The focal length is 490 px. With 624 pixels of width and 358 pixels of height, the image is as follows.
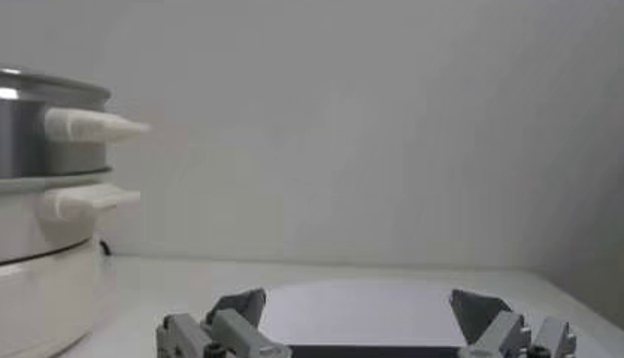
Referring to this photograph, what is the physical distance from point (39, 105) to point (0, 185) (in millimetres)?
64

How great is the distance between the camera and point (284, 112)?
2.355 feet

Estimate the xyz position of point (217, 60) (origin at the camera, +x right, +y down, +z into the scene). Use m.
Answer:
(-0.135, -0.170, 0.711)

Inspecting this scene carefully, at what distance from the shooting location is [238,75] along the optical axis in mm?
713

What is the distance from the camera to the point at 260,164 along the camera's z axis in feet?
2.382

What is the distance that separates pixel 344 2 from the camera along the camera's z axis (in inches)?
27.55

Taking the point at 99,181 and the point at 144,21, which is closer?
the point at 99,181

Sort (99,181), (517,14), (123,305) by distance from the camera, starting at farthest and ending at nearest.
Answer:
(517,14), (123,305), (99,181)

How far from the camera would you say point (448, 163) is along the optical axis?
72.5 cm

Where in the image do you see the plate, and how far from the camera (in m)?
[362, 308], 0.503 m

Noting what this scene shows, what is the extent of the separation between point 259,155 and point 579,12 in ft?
1.699

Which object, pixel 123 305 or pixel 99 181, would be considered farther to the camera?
pixel 123 305

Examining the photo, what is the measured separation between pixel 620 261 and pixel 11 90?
32.35 inches

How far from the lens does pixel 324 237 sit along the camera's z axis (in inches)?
29.01

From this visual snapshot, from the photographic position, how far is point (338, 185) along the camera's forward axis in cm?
72.9

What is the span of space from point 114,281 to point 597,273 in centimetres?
70.8

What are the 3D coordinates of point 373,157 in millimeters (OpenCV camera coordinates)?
(93, -32, 724)

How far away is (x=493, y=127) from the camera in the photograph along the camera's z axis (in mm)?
719
